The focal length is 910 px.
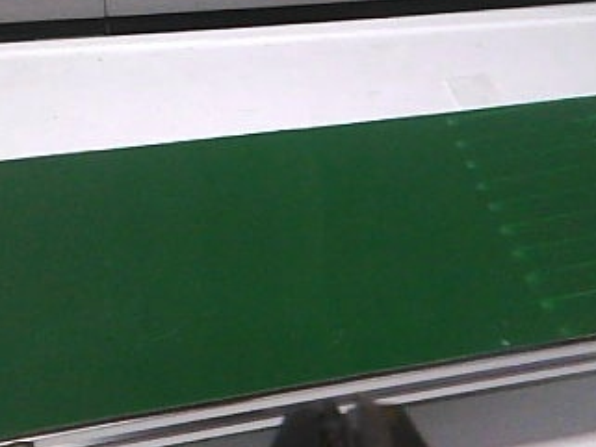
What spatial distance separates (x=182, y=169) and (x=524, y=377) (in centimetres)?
17.8

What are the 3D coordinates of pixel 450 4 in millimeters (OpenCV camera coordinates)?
(108, -155, 647)

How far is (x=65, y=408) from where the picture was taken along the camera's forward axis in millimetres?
325

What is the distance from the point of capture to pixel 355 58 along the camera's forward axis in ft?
1.98

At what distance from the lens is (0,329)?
35.1 cm

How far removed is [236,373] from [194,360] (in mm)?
17

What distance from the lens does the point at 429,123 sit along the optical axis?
0.45m

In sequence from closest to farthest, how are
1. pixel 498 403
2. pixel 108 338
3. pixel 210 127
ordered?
pixel 108 338 → pixel 498 403 → pixel 210 127

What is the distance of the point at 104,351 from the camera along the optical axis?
34.3 cm

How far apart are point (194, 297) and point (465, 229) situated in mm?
121

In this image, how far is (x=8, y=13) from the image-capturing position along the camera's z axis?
1.969 feet

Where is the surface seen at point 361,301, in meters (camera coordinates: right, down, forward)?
(0.025, 0.031, 0.363)

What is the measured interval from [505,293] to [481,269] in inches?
0.63

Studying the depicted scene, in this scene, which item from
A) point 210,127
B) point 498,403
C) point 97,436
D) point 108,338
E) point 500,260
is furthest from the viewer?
point 210,127

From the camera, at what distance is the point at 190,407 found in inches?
12.84

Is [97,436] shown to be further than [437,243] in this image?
No

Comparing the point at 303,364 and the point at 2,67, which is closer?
the point at 303,364

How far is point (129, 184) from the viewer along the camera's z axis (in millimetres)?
411

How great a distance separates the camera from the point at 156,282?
36.9 cm

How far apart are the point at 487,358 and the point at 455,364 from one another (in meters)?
0.01

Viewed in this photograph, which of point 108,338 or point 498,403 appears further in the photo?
point 498,403

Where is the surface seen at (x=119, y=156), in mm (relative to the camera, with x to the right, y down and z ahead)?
(-82, -30, 424)

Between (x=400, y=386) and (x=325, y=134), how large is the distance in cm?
14.6
